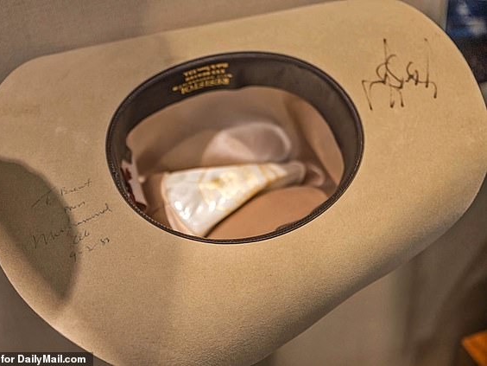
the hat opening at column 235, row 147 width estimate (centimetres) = 14.9
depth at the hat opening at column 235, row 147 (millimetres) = 873
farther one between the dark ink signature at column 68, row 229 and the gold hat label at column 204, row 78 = gold hat label
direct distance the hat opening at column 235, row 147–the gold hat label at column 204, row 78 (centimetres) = 9.0
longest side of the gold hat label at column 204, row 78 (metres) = 0.044
